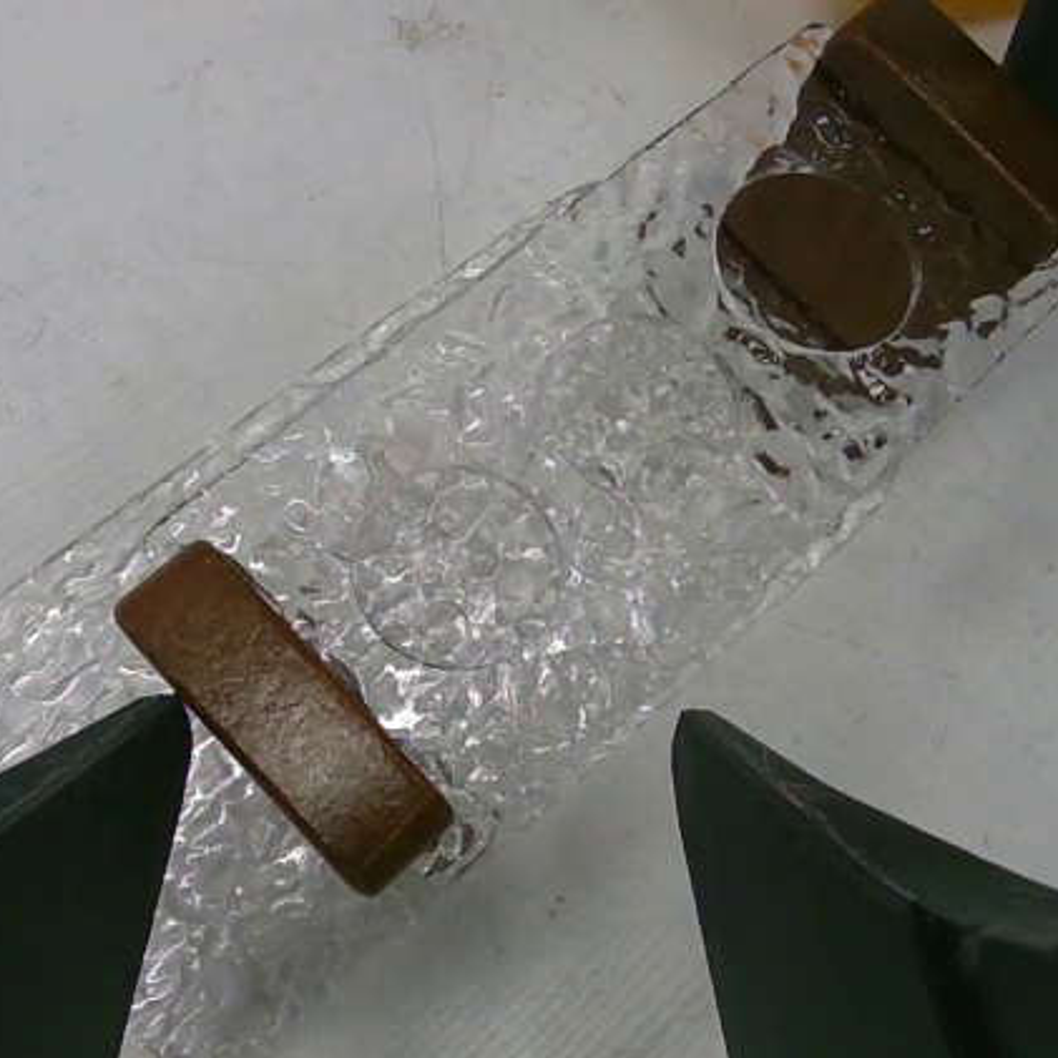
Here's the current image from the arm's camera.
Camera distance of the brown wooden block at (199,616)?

14.7 centimetres

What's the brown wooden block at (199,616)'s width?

1.8 centimetres

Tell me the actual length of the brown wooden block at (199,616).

5.7 centimetres

